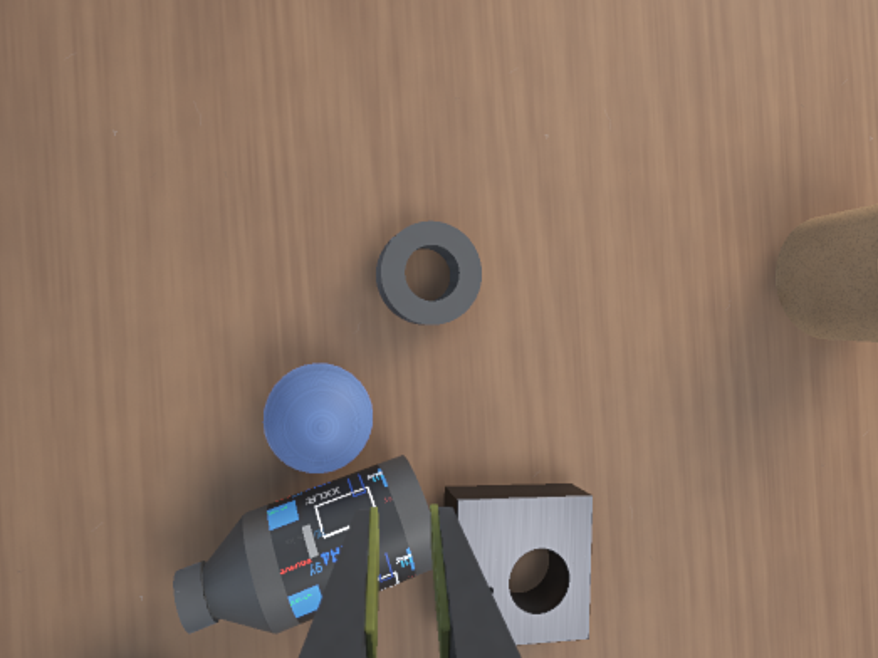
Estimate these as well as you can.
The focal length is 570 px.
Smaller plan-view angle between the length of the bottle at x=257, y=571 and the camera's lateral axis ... 17°
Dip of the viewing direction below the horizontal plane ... 75°
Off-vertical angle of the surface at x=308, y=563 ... 77°
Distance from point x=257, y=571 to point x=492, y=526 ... 130 mm
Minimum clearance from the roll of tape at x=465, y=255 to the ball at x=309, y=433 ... 44 mm
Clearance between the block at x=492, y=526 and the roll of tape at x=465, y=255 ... 98 mm
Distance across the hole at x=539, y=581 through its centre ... 38 mm
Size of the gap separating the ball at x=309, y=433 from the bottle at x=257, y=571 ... 7 mm
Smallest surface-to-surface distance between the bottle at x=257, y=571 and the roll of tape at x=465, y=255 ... 73 mm
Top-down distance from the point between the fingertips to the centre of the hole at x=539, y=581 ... 166 mm
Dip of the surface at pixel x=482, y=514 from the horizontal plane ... 0°
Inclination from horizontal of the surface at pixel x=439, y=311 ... 0°
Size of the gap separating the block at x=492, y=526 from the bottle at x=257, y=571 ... 12 mm
